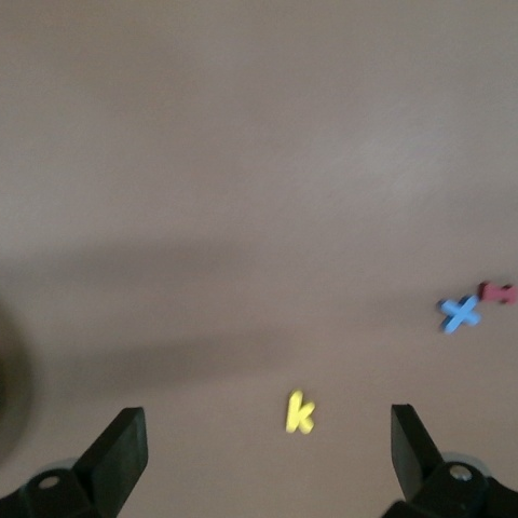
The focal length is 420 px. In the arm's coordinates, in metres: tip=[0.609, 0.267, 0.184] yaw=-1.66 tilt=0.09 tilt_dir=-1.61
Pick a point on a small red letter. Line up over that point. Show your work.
Small red letter: at (496, 294)
Where the gripper would land: (262, 306)
Offset right in the image ≈ 0.209 m
Offset up in the image ≈ 0.005 m
Image right, in the arm's axes = (cos(yaw), sin(yaw)) = (cos(-1.66), sin(-1.66)) = (-0.089, -0.996)
Image up, in the arm's axes = (-sin(yaw), cos(yaw)) = (0.996, -0.089)
Move = offset right × image right + offset up × image up = 0.209 × (-0.089, -0.996) + 0.005 × (0.996, -0.089) = (-0.014, -0.209) m
New position = tip + move = (0.609, 0.267) + (-0.014, -0.209) = (0.595, 0.058) m
Length of the move = √((-0.014)² + (-0.209)²) = 0.209 m
Lined up before moving (within 0.02 m)? 0.209 ≥ 0.02, so no
